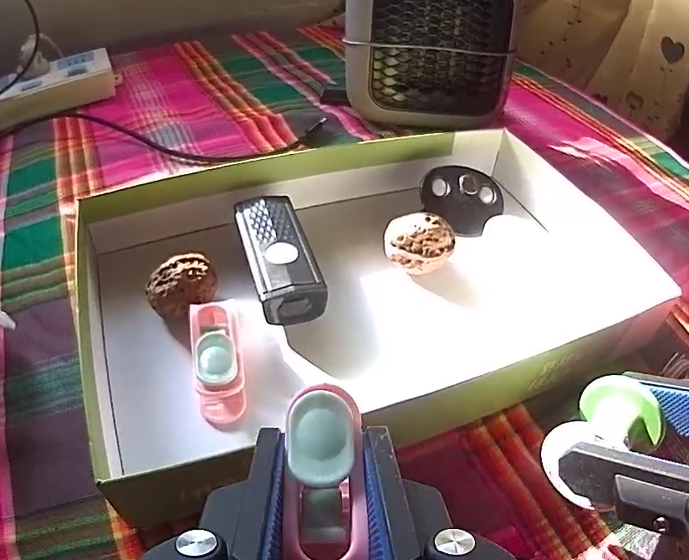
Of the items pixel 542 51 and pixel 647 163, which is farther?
pixel 542 51

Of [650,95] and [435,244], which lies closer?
[435,244]

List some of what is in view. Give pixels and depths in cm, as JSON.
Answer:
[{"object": "plaid worktop", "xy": [3, 521], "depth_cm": 13.7}, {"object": "open box", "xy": [572, 362], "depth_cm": 18.4}]

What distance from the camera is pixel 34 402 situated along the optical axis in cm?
17.3

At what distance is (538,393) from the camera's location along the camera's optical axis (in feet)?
0.64

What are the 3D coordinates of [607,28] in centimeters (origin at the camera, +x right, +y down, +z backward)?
(41.1, -39.6, -65.9)

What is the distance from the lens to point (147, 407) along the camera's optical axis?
6.92 inches

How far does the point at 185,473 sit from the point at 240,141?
0.24 meters

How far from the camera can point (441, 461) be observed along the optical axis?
17.3 centimetres

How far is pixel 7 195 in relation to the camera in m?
0.27

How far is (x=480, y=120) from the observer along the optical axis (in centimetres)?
34.3

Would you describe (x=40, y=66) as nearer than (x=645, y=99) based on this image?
Yes

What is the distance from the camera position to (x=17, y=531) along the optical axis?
0.443 feet

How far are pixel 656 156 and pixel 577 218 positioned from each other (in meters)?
0.21

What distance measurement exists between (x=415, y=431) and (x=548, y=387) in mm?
64

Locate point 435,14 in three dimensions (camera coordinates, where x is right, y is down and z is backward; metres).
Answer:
(0.059, -0.168, -0.292)

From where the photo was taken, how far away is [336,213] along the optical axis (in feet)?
0.88

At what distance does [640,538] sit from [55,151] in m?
0.39
